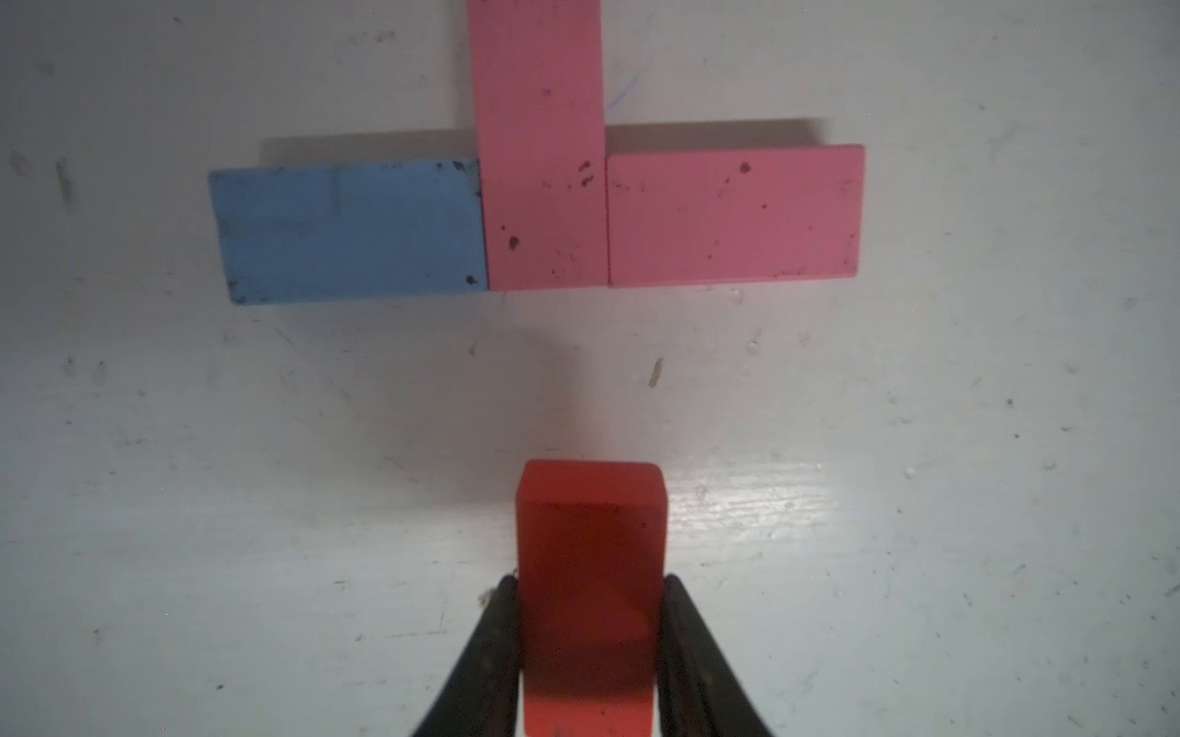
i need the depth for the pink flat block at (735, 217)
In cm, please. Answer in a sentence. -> The camera is separated from the pink flat block at (735, 217) by 9.6 cm.
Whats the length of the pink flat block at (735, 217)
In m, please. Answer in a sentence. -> A ruler laid along the pink flat block at (735, 217) would read about 0.059 m.
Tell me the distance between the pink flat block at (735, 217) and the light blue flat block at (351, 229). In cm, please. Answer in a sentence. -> The estimated distance from the light blue flat block at (351, 229) to the pink flat block at (735, 217) is 8.8 cm.
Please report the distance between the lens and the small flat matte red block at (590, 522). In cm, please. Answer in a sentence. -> Looking through the camera, the small flat matte red block at (590, 522) is about 7.8 cm away.
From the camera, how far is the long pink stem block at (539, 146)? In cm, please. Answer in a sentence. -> The long pink stem block at (539, 146) is at a depth of 9.2 cm.
